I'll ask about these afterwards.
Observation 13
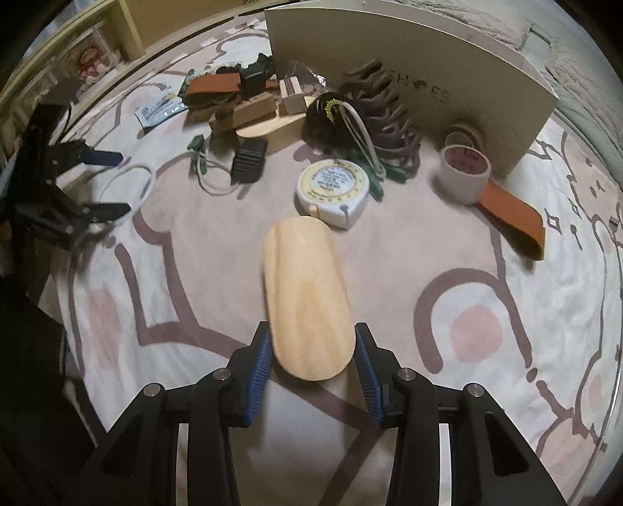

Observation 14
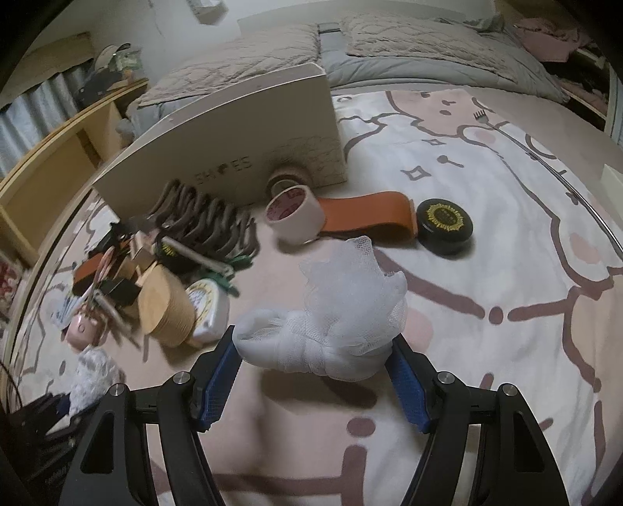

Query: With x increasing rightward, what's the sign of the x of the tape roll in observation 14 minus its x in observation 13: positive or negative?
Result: Negative.
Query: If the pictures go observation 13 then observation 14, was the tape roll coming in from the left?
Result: No.
